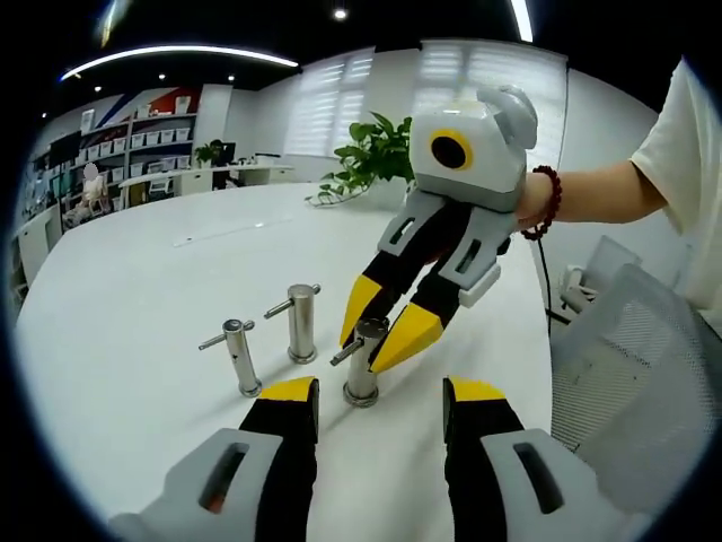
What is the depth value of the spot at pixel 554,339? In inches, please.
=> Roughly 10.6 in.
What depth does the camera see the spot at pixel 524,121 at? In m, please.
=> Roughly 0.096 m.
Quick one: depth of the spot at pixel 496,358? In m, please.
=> Roughly 0.224 m.
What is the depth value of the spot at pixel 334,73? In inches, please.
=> Roughly 104.2 in.
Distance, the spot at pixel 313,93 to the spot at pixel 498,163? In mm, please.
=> Roughly 4232 mm.
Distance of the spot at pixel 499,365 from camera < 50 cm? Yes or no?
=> Yes.
